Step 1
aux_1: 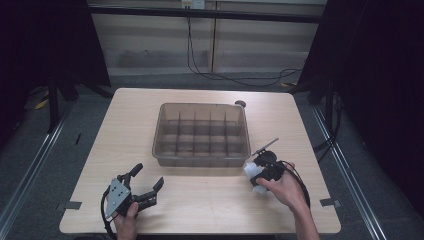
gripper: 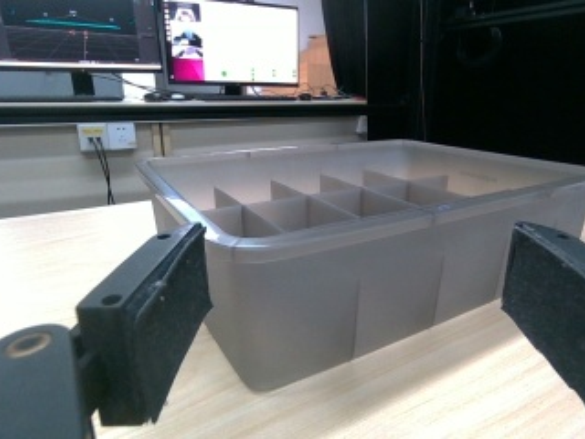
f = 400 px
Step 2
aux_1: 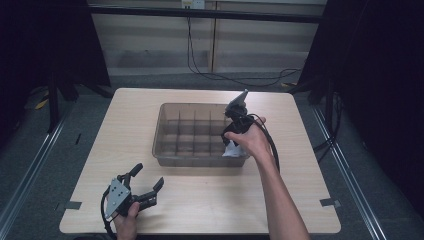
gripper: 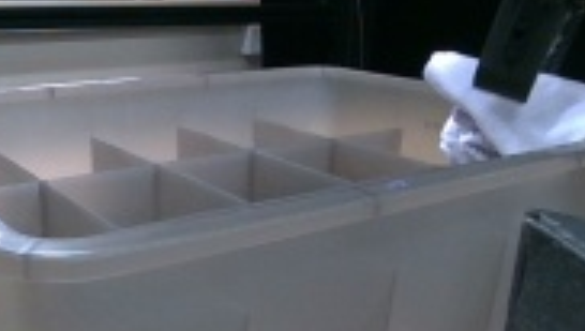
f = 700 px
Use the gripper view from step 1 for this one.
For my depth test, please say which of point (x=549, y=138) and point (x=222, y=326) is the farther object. Point (x=549, y=138)
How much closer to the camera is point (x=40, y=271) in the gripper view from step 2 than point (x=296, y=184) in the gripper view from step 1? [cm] 27.1 cm
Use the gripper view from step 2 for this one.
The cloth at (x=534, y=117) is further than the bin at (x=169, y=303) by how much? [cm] ~14.6 cm
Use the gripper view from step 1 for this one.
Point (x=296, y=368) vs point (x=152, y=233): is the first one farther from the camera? No
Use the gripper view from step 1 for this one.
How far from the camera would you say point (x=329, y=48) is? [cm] ~188.6 cm
